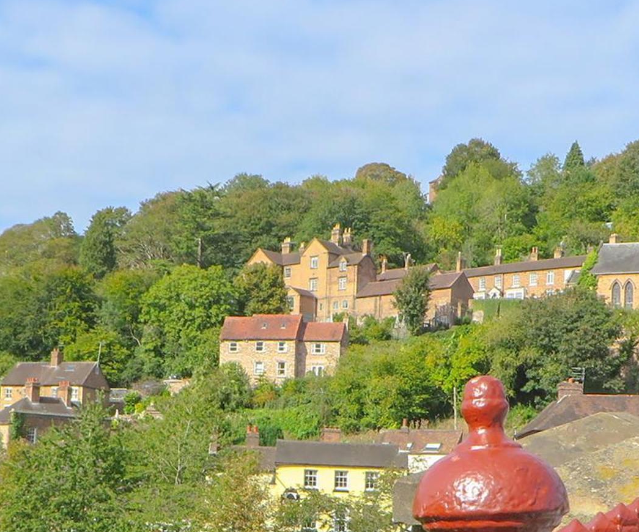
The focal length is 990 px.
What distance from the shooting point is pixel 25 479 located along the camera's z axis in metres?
34.8

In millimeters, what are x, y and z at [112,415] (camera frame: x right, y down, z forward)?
(-13350, 9675, 63459)

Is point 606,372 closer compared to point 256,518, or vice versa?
point 256,518

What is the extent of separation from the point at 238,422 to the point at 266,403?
7515 millimetres

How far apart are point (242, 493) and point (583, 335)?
90.4 feet

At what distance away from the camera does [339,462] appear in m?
44.7

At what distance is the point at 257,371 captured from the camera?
239ft

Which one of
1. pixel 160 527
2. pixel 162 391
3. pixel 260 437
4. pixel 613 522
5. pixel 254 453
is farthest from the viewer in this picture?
pixel 162 391

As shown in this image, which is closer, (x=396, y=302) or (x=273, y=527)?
(x=273, y=527)

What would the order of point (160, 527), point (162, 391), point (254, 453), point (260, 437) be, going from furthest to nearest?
point (162, 391), point (260, 437), point (254, 453), point (160, 527)

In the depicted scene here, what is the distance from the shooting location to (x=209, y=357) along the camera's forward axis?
76640 mm

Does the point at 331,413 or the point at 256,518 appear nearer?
the point at 256,518

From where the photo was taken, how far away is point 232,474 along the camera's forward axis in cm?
3888

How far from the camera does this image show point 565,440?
6665mm

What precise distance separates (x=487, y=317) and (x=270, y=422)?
62.3 feet

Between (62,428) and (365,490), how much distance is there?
13.6 m

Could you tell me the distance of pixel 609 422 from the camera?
6.74m

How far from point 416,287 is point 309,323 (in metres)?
8.55

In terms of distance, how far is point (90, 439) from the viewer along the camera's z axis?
120 feet

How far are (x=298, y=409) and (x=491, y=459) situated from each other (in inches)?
2444

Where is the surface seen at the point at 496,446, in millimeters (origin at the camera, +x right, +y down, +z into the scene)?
(322, 328, 1771)

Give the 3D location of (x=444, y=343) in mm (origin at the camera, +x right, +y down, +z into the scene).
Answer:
(8275, 5194, 65226)

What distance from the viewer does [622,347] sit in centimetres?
6212
